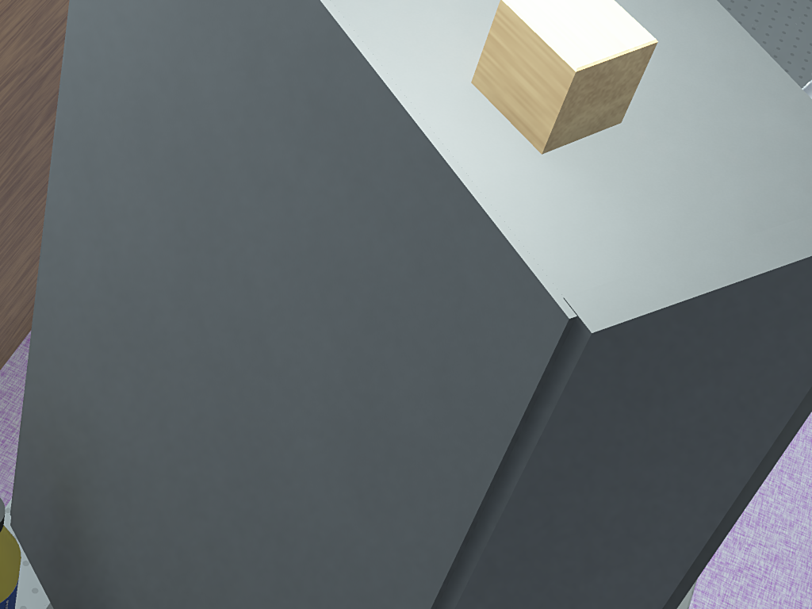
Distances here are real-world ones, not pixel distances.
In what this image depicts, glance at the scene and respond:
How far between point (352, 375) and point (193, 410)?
0.182m

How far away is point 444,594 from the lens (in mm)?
703

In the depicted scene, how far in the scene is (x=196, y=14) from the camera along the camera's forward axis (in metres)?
0.745

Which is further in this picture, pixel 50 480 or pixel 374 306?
pixel 50 480

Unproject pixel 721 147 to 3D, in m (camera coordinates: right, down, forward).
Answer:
(0.124, -0.061, 0.652)

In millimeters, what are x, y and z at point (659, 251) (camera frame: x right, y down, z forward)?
(92, -19, 603)

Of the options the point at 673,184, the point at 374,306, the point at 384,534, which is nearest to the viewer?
the point at 673,184

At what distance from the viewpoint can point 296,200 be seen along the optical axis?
712 millimetres

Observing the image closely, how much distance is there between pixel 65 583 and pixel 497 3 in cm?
61.9

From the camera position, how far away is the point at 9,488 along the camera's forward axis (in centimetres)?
208.9

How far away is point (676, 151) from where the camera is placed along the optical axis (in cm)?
64.3

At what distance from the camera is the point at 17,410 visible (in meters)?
2.170

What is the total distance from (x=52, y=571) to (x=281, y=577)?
37.6 cm

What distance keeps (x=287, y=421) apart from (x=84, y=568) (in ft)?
1.221

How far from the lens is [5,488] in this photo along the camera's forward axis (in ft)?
6.853

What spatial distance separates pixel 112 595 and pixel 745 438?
485 mm

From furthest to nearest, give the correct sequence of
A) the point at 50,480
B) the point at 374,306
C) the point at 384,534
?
the point at 50,480 > the point at 384,534 > the point at 374,306

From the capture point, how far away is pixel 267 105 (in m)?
0.711

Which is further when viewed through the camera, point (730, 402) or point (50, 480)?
point (50, 480)

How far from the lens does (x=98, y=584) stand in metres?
1.078

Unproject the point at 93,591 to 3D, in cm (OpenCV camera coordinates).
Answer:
(-20.5, 18.8, 109.2)

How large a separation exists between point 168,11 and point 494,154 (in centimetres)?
22.2

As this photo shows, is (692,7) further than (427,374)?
Yes
